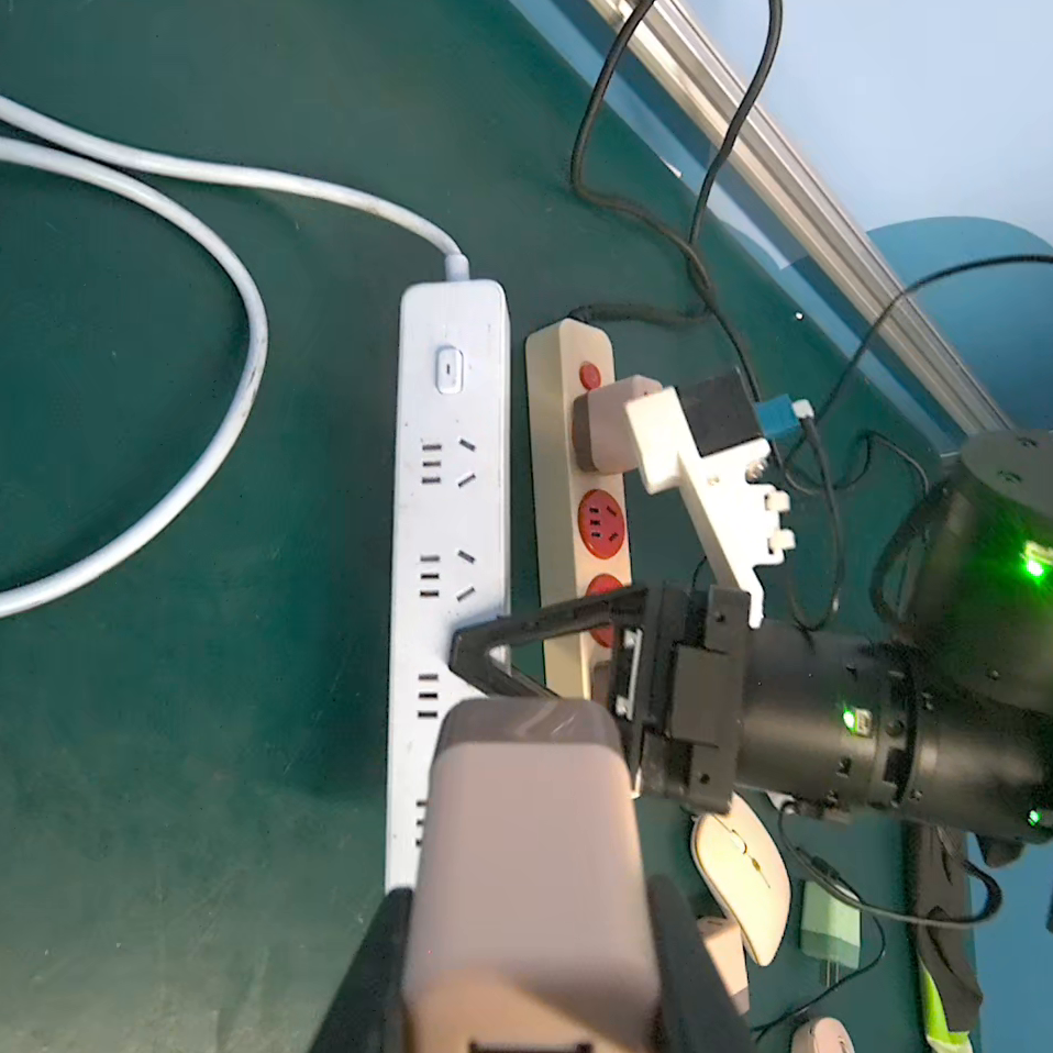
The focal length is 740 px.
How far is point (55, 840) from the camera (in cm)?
24.1
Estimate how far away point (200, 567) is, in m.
0.284
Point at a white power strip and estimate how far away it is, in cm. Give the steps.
Pixel: (454, 317)
Edges: (391, 584), (505, 587)
Apparent span = √((505 − 391)² + (587 − 584)²) = 114 px
True span ≈ 4.2 cm
Distance = focal length × true span ÷ apparent span = 740 × 4.2 ÷ 114 = 27.3 cm
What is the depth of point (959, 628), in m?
0.236
